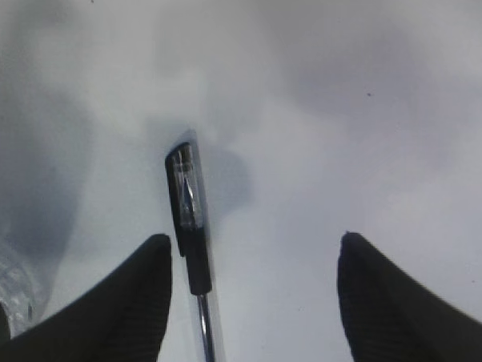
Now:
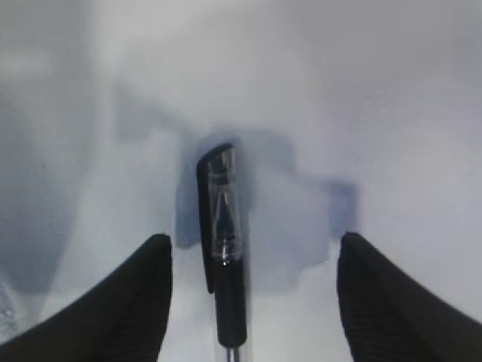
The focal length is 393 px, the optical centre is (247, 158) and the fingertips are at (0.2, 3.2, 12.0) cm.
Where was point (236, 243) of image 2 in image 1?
[198, 215]
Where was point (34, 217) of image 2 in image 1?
[46, 209]
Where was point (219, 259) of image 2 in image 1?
[186, 226]
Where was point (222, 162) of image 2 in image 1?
[183, 155]
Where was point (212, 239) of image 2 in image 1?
[180, 212]
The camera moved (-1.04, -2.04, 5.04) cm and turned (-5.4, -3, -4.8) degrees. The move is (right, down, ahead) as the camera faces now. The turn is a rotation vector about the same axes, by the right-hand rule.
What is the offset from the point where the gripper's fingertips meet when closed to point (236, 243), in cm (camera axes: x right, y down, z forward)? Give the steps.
In image 1: (198, 215)
Lens distortion: small
Corrected for the turn = (198, 215) rotated by (5.4, 3, 4.8) degrees = (216, 174)
Disparity in y = 174 - 243 = -69 px
Pixels from centre = 174 - 158 = 16 px
Depth = (focal length × move down - pixels from centre × move ahead) / disparity = (393 × (-2.04) - 16 × 5.04) / (-69) = (-801.72 - 80.64) / (-69) = -882.36 / (-69) = 12.8 cm
Right of the camera = (x - centre x) × depth / focal length = (236 - 247) × 12.8 / 393 = -0.4 cm
Down from the camera = (y - centre y) × depth / focal length = (243 - 158) × 12.8 / 393 = 2.8 cm
Offset = (right, down, depth) - fingertips = (-0.4, 2.8, 12.8) - (0.2, 3.2, 12.0) = (-0.6, -0.4, 0.8) cm
Is that point where the fingertips would close? maybe
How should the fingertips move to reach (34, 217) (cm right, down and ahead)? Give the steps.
In image 1: (46, 209)
Lens distortion: small
Corrected for the turn = (46, 209) rotated by (5.4, 3, 4.8) degrees = (70, 155)
Disparity in y = 155 - 217 = -62 px
Pixels from centre = 155 - 158 = -3 px
Depth = (focal length × move down - pixels from centre × move ahead) / disparity = (393 × (-2.04) - (-3) × 5.04) / (-62) = (-801.72 - (-15.12)) / (-62) = -786.6 / (-62) = 12.7 cm
Right of the camera = (x - centre x) × depth / focal length = (34 - 247) × 12.7 / 393 = -6.9 cm
Down from the camera = (y - centre y) × depth / focal length = (217 - 158) × 12.7 / 393 = 1.9 cm
Offset = (right, down, depth) - fingertips = (-6.9, 1.9, 12.7) - (0.2, 3.2, 12.0) = (-7.1, -1.3, 0.7) cm
Is that point where the fingertips would close? no
